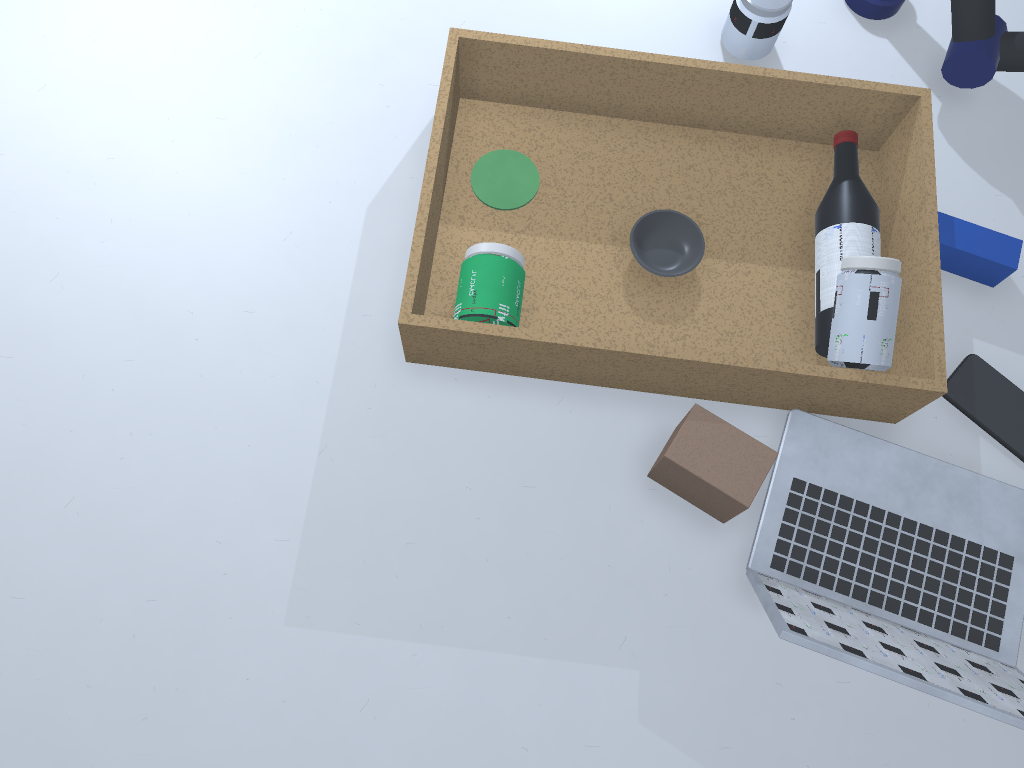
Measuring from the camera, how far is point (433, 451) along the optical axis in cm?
100.2

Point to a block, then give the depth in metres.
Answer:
(976, 251), 1.063 metres

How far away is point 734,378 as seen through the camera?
37.82 inches

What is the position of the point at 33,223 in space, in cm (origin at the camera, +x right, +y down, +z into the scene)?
(-60.2, -20.2, 107.5)

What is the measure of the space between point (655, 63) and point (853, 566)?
643 millimetres

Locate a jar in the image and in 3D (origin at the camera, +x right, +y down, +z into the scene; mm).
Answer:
(491, 285), at (-24, -114, 986)

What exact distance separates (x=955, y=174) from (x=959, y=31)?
0.604 feet

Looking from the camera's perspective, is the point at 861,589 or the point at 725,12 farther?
the point at 725,12

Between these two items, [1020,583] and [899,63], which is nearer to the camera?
[1020,583]

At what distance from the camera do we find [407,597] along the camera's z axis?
0.947m

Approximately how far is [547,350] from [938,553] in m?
0.505

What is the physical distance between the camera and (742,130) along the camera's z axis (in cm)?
115.6

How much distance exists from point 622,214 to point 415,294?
1.074 feet

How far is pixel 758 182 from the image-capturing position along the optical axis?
3.738 feet

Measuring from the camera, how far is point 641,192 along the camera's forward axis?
112.6cm

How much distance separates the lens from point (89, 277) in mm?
1054

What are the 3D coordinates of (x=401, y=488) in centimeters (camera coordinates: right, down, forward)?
(-12.7, 12.1, 98.6)

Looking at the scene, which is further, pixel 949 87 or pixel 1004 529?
pixel 949 87

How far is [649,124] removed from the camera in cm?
116.2
